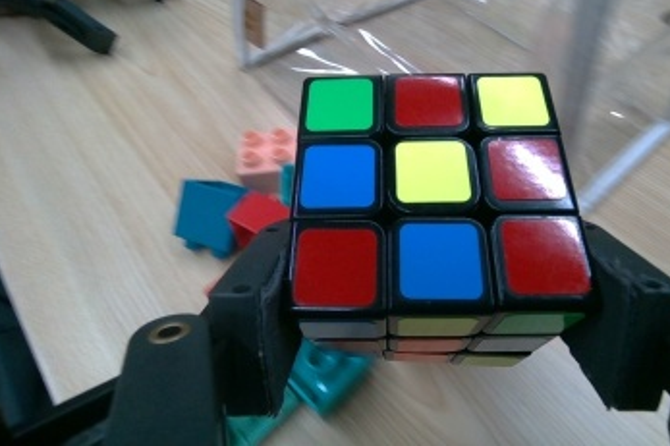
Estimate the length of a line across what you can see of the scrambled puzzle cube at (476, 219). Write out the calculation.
Physical span ≈ 5.5 cm
Opposite edges: (292, 219), (580, 219)
Apparent span = 580 - 292 = 288 px
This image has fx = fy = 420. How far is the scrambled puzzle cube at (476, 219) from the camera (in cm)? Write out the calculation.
Depth = focal length × physical span / apparent span = 420 × 5.5 / 288 = 8.0 cm
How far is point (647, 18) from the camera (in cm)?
37.5
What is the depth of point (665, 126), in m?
0.278
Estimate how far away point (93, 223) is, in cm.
22.5
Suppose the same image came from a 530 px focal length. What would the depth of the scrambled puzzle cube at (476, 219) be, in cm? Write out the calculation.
Depth = focal length × physical span / apparent span = 530 × 5.5 / 288 = 10.1 cm
